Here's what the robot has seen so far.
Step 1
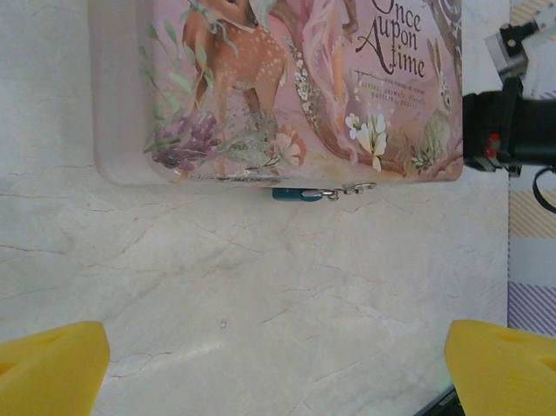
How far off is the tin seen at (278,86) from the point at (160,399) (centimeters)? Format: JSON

{"answer_cm": 18.5}

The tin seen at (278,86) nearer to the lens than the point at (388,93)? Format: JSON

{"answer": true}

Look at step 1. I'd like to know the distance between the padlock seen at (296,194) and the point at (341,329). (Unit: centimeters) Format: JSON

{"answer_cm": 14.4}

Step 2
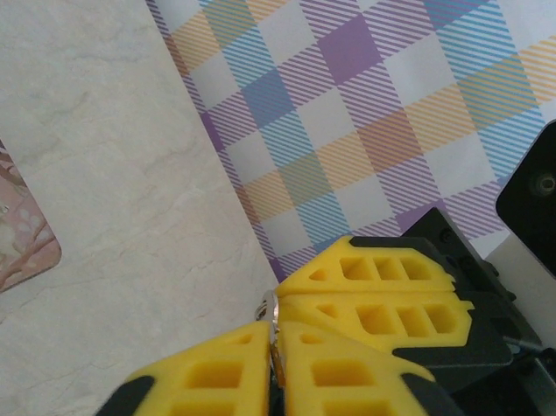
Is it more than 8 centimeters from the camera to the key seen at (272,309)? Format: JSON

{"answer": true}

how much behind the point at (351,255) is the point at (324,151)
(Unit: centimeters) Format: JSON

{"answer_cm": 54.5}

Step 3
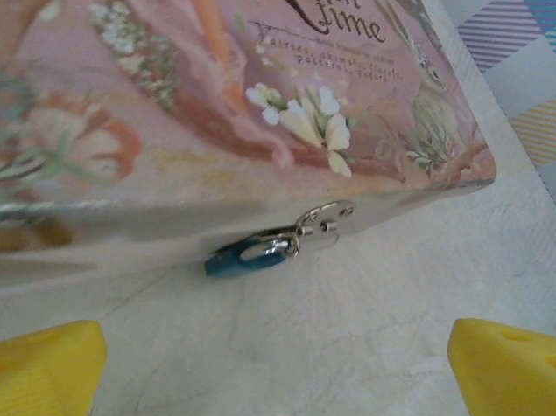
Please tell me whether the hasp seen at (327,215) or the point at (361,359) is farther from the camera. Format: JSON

{"answer": "point at (361,359)"}

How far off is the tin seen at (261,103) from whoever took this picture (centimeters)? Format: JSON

{"answer_cm": 9.0}

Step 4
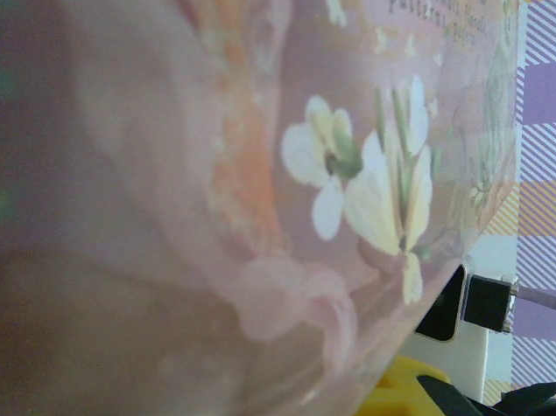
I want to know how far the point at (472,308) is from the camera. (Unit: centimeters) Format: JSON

{"answer_cm": 16.0}

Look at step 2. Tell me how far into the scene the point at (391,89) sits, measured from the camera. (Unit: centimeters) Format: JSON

{"answer_cm": 59.6}

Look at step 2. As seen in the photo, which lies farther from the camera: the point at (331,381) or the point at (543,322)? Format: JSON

{"answer": "point at (543,322)"}

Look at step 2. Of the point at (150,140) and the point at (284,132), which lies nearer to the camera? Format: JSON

{"answer": "point at (150,140)"}

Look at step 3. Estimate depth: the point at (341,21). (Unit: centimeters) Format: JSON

{"answer_cm": 13.1}

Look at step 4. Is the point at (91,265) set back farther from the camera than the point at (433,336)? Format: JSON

{"answer": false}

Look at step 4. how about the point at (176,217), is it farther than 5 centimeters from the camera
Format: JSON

{"answer": false}

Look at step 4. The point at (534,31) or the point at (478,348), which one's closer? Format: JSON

{"answer": "point at (478,348)"}

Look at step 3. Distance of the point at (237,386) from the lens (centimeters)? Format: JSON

{"answer_cm": 14.5}

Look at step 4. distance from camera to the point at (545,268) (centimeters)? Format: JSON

{"answer_cm": 54.5}

